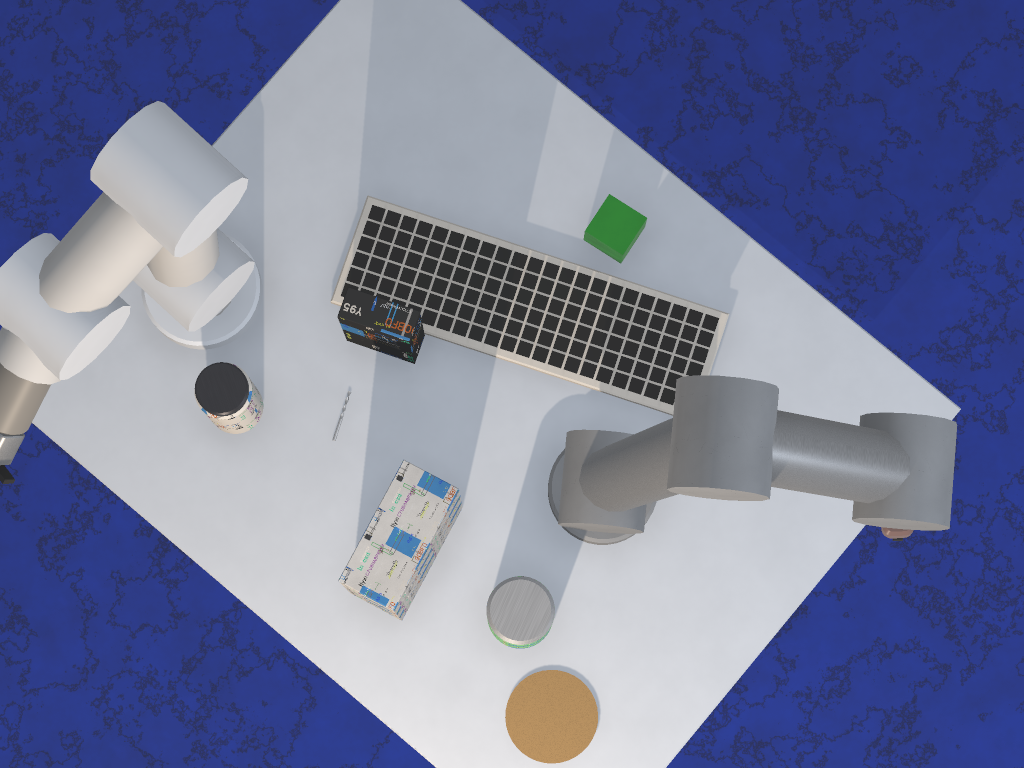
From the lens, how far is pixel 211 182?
2.38m

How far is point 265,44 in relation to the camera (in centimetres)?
380.9

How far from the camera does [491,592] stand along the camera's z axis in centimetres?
273.7

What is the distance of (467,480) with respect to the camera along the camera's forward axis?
2859 mm

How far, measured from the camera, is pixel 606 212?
2852 mm

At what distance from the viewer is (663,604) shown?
9.317 feet

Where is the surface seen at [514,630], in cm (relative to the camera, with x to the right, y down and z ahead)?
(0.3, 26.5, 272.6)

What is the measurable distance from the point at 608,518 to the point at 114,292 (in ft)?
1.93

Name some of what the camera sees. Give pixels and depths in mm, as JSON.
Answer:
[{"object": "keyboard", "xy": [531, 306], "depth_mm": 2874}, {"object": "box", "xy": [381, 325], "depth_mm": 2719}]

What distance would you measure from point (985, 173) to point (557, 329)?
1151 mm

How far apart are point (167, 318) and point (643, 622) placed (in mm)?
634

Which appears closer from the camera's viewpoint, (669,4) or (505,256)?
(505,256)

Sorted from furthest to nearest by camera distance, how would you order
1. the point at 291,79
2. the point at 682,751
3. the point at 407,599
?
the point at 682,751, the point at 291,79, the point at 407,599

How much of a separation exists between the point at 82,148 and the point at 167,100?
146mm

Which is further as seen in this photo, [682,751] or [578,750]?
[682,751]

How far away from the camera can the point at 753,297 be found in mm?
2890

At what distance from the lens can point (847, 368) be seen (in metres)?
2.88

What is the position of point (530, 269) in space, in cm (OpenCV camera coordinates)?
(2.1, -13.0, 287.7)
